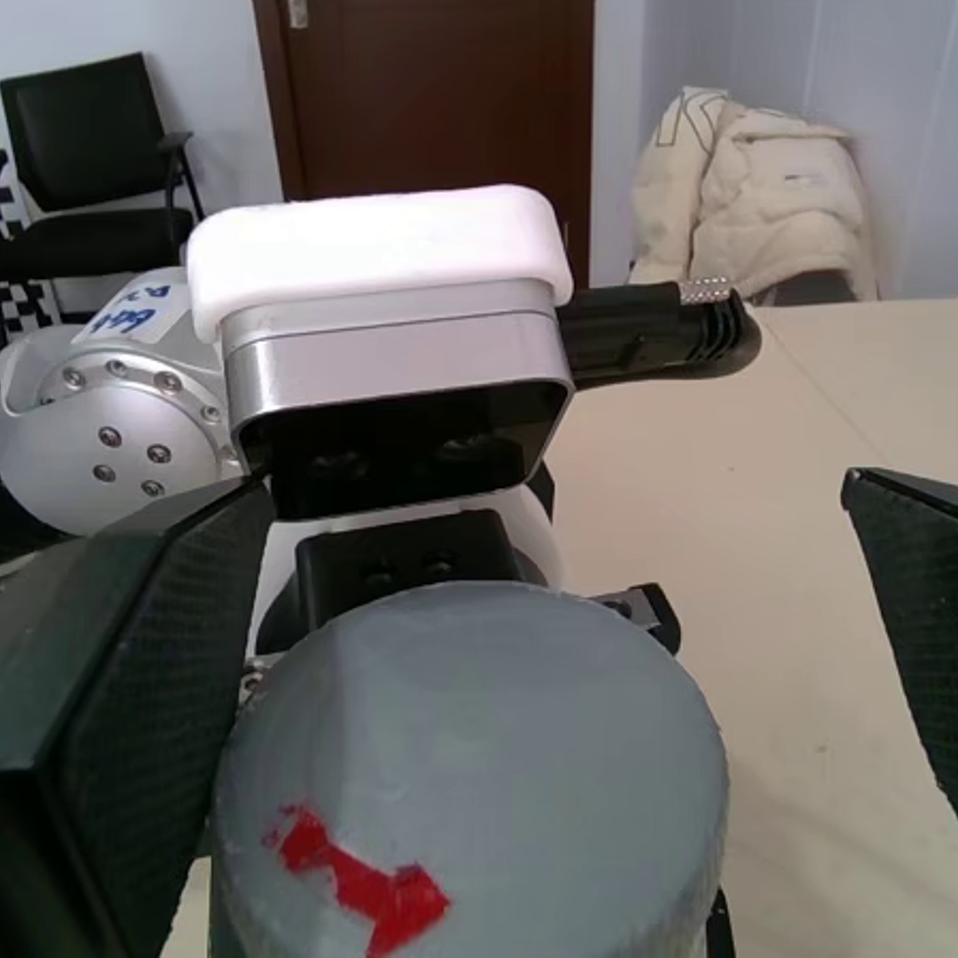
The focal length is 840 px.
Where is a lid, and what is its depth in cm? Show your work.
Position in the image: (470, 737)
Edges: (220, 770), (726, 770)
Size in the image = 726 - 220 = 506 px
Physical size ≈ 4.7 cm
Depth = focal length · physical size / size in the image = 840 · 4.7 / 506 = 7.8 cm
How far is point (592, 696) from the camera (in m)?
0.078
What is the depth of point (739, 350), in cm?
14.2
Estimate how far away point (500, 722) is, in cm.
7.5
